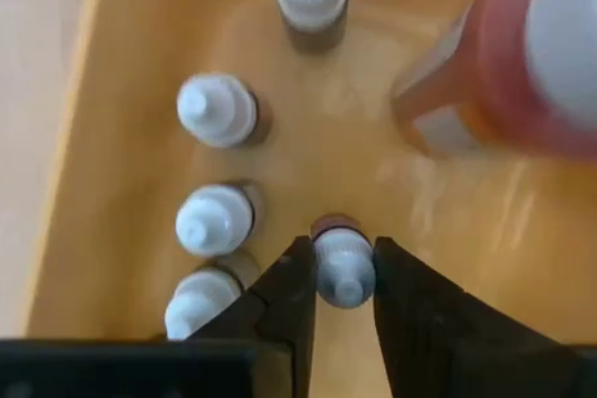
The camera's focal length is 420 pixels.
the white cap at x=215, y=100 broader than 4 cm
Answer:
no
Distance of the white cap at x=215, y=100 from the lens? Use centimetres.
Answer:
9.6 cm
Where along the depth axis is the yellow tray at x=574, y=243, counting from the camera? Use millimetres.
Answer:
114 mm
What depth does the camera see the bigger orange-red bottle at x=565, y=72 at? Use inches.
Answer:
1.8 in
